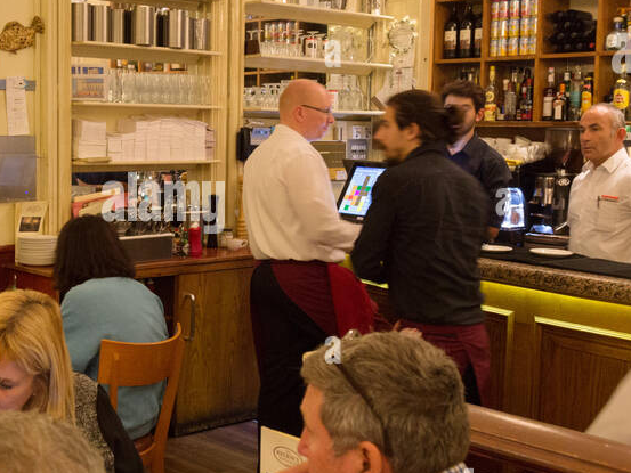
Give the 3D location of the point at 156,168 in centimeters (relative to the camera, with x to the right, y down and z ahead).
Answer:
(-100, -43, 603)

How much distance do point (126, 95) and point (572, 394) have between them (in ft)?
9.92

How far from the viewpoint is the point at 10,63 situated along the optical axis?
504 cm

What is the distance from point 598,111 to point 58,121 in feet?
9.25

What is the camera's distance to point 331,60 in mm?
6881

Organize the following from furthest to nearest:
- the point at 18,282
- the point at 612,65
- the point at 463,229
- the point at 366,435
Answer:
1. the point at 612,65
2. the point at 18,282
3. the point at 463,229
4. the point at 366,435

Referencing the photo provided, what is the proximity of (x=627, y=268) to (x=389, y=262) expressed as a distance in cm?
90

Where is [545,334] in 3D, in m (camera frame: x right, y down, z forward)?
(0.91, 0.40, 4.07)

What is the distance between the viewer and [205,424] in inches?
215

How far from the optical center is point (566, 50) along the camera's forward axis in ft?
22.3

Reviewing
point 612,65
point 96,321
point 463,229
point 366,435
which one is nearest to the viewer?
point 366,435

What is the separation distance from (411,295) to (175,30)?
264 centimetres

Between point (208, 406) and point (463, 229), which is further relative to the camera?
point (208, 406)

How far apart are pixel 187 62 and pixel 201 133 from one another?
19.4 inches

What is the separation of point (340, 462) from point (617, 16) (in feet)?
19.0

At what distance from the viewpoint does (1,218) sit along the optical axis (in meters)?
5.08

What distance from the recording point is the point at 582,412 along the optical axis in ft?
12.9

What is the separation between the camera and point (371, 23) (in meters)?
7.41

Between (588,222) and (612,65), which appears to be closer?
(588,222)

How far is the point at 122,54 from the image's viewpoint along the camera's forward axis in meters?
5.71

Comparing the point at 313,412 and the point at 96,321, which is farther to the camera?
the point at 96,321

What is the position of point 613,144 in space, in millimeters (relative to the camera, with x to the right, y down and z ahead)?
(1448, -454, 5110)

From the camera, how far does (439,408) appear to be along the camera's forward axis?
5.10 feet
